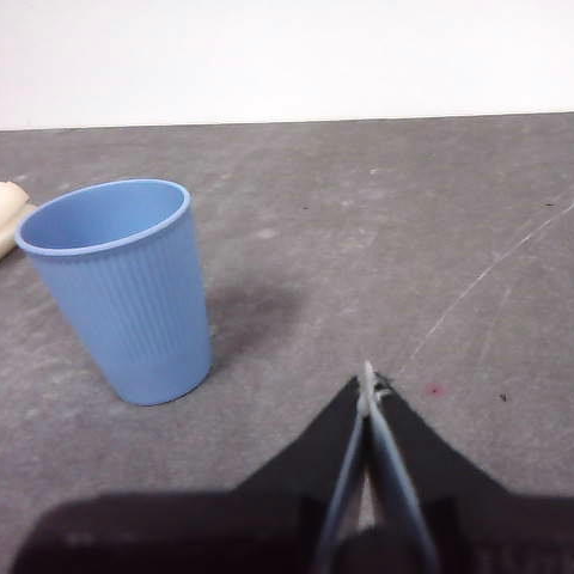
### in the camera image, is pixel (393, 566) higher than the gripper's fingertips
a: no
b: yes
a

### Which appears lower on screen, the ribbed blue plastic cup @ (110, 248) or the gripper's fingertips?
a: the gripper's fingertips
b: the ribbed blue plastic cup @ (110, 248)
a

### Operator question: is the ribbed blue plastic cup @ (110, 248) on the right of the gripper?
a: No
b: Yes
a

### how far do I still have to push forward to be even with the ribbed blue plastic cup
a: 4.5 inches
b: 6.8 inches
a

